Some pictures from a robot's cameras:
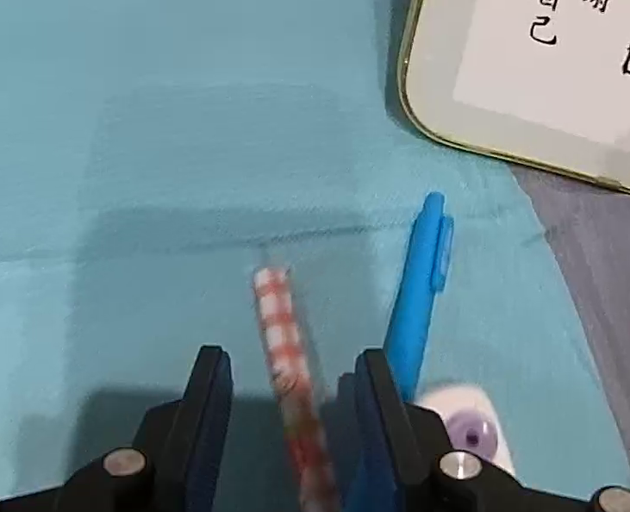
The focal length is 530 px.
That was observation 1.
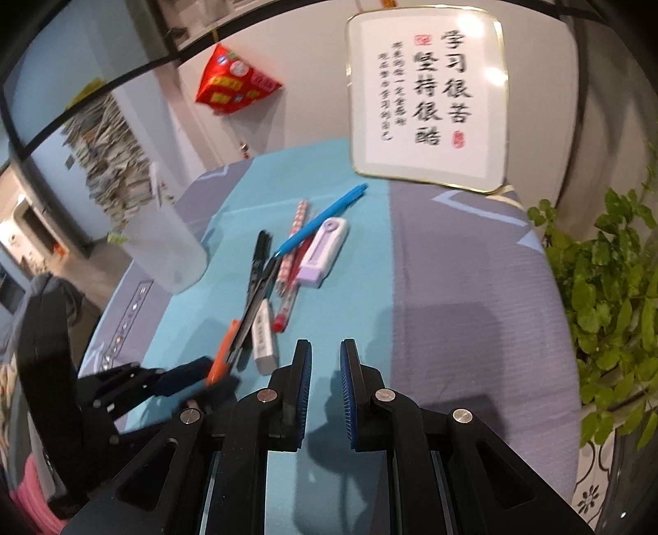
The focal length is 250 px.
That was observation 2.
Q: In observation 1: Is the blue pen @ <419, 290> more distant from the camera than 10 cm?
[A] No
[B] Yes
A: B
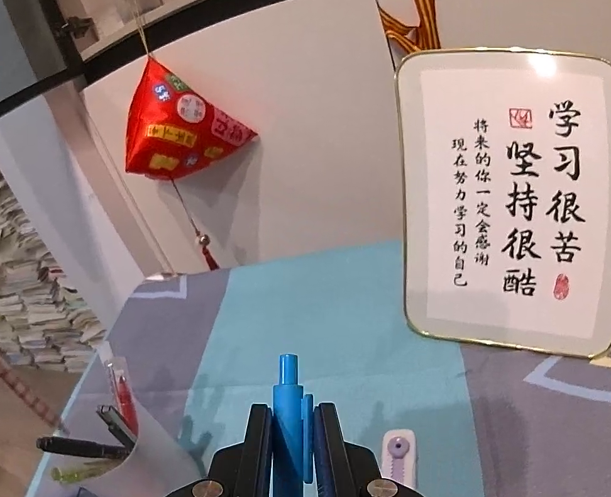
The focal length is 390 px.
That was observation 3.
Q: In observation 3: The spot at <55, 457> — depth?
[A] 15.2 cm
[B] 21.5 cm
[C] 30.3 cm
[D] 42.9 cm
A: C
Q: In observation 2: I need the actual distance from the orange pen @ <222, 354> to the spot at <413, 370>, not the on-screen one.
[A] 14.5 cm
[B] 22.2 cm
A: A
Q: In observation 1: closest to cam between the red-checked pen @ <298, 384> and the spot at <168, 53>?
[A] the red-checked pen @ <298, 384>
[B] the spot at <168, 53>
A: A
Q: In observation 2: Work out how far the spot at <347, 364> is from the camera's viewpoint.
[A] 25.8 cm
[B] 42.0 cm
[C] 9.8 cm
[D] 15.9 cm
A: C
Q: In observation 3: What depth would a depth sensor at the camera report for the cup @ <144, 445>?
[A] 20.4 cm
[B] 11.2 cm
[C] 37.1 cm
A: A
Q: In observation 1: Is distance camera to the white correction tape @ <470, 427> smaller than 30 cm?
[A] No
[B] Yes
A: B
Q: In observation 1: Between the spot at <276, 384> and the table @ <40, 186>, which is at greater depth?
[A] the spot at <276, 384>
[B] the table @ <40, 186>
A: B
